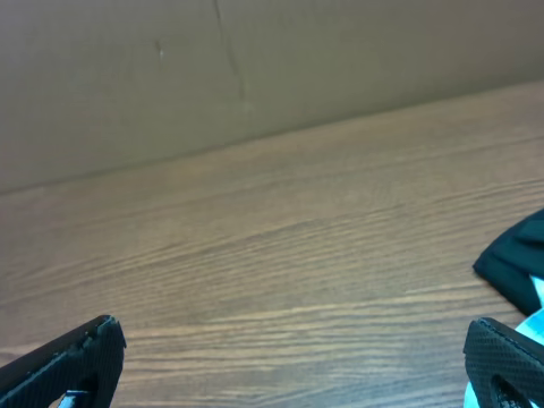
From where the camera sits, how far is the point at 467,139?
18.08 inches

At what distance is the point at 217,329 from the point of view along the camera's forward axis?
32.3 cm

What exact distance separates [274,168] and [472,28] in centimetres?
35.9

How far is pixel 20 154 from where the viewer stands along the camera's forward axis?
682 mm

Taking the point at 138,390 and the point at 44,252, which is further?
the point at 44,252

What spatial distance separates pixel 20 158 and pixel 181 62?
36.3 cm

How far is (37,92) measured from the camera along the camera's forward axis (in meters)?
0.604

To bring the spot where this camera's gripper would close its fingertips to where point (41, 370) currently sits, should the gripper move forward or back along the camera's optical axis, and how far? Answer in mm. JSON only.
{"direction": "back", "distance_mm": 26}

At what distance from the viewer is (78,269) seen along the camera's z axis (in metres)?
0.458

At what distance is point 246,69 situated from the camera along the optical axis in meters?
0.566

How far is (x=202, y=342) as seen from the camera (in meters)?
0.315

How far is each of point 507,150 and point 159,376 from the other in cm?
43.9

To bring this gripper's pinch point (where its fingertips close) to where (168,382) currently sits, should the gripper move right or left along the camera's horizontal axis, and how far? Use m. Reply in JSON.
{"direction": "left", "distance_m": 0.087}

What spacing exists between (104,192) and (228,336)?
418mm

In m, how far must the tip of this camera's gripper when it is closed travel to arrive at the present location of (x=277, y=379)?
0.198

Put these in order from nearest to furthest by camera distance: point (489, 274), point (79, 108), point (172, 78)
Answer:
point (489, 274)
point (172, 78)
point (79, 108)

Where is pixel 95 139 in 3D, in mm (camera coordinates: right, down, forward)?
(-305, -111, 654)

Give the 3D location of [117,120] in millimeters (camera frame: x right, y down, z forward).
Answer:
(-257, -139, 628)

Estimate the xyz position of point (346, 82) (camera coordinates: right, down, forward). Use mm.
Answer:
(118, -193, 575)

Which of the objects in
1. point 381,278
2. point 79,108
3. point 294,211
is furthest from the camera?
point 79,108

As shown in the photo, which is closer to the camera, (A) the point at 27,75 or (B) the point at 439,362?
(B) the point at 439,362

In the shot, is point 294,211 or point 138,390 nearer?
point 138,390

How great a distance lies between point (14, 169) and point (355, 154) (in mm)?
623

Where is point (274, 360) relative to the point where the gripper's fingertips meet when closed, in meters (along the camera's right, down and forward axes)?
(-0.003, 0.086, 0.187)

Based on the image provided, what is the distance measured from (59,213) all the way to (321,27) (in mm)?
498

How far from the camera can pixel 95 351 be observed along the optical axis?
0.085m

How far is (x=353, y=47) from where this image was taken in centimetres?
54.3
